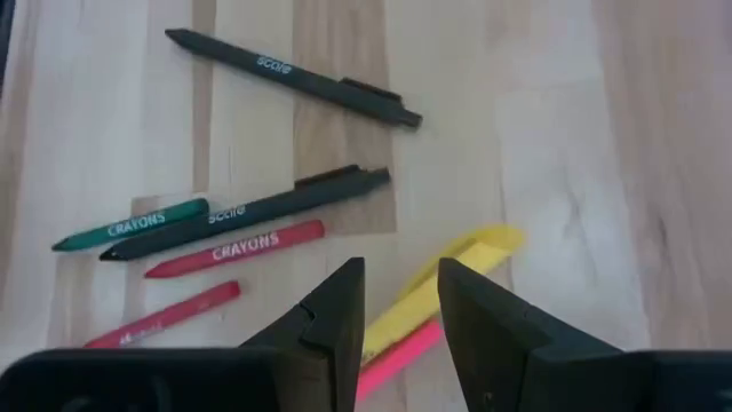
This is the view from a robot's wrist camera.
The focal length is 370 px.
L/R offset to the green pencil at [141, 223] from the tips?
4.6 in to the left
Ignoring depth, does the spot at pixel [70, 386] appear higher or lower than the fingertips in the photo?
Lower
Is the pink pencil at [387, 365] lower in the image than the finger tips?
Yes
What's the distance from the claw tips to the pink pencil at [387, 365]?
About 2.1 in
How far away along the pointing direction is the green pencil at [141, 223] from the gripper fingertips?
About 2.6 in
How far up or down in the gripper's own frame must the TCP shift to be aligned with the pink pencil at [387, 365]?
2.0 in down
